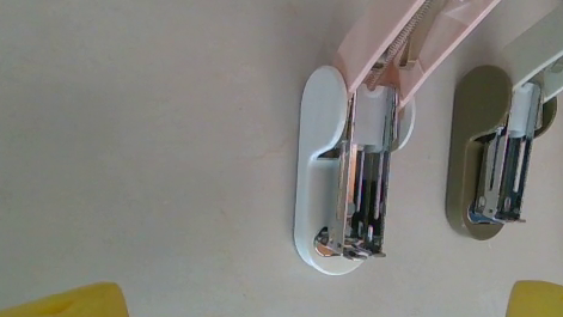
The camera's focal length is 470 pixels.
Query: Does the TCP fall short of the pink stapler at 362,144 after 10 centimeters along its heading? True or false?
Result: False.
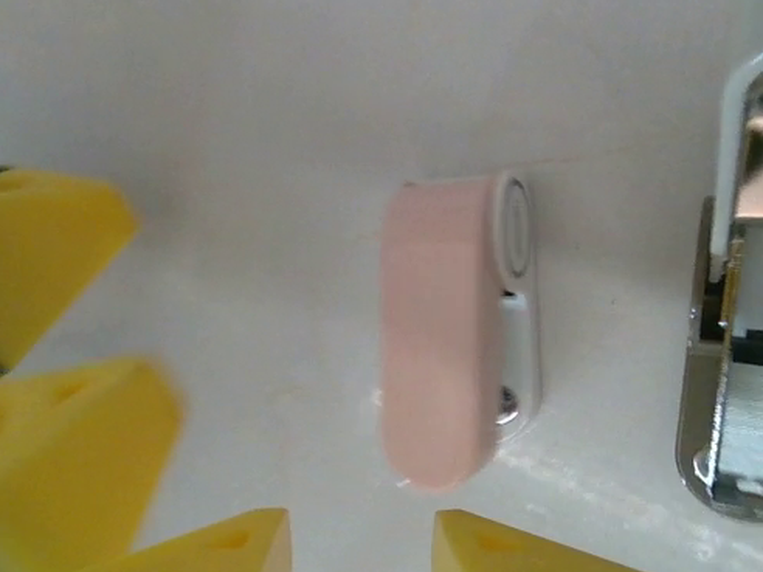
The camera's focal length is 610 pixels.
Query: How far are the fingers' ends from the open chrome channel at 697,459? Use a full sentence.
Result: The open chrome channel at 697,459 lies roughly 7.3 centimeters from the fingertips.
